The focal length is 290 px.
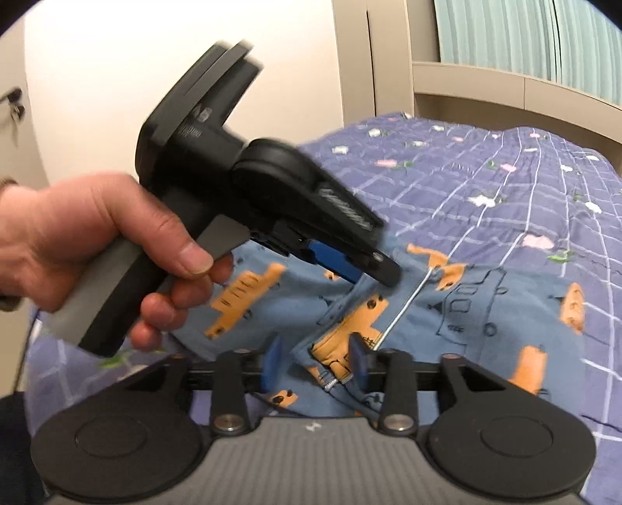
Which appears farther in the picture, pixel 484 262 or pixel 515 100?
pixel 515 100

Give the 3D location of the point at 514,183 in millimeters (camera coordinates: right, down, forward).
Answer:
(377, -162, 433)

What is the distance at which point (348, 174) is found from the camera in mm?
519

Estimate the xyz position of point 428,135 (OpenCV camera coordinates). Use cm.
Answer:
(36.4, -42.9, 80.2)

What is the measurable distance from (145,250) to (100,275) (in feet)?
0.100

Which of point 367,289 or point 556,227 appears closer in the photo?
point 367,289

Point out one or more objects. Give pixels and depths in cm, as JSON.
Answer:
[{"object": "drawstring", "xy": [404, 307], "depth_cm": 21.2}]

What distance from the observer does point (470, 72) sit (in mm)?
1160

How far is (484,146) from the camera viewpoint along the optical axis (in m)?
0.691

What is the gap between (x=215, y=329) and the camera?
0.236m

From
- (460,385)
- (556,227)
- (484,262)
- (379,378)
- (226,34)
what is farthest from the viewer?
(226,34)

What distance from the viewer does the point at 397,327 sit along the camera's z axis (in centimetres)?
20.2

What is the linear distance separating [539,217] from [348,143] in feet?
1.801

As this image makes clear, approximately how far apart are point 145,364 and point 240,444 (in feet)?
0.689

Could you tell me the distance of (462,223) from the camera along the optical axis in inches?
13.32

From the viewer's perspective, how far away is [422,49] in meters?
1.397

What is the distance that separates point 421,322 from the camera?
20.1 centimetres

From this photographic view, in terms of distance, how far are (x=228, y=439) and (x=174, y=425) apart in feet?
0.041
